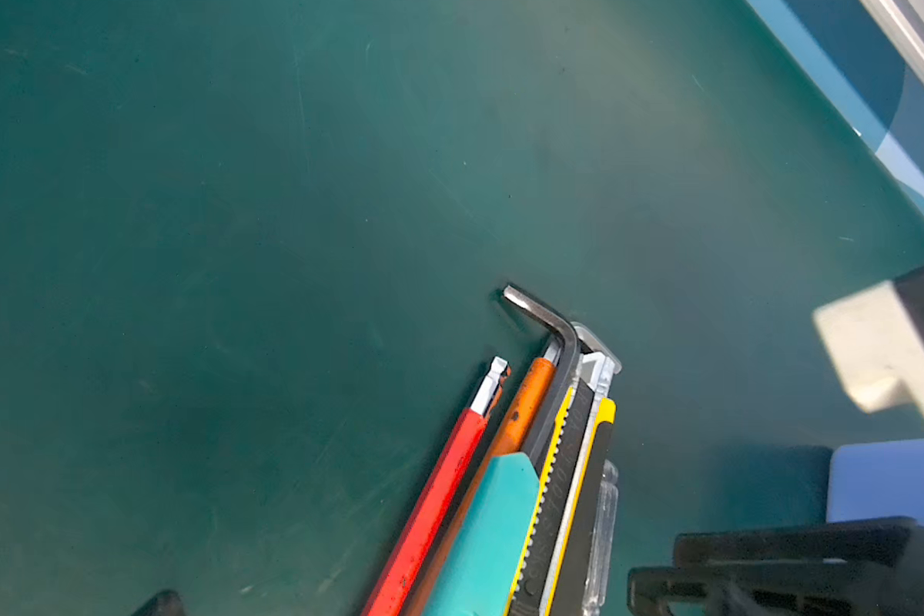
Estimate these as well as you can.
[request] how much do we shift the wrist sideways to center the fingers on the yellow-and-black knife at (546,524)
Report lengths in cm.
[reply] 4.1 centimeters to the right
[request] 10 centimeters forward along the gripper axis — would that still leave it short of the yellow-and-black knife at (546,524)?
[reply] no
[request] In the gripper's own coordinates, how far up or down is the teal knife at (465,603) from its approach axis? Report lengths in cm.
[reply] 7.8 centimeters down
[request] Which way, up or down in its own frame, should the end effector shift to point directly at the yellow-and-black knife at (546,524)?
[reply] down
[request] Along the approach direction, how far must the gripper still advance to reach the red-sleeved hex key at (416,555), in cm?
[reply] ~6.7 centimeters
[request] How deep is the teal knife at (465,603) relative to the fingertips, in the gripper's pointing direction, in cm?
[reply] ~5.1 centimeters
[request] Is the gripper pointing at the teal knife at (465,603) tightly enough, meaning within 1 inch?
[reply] no
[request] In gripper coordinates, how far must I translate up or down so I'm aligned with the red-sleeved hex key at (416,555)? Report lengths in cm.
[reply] 7.6 centimeters down
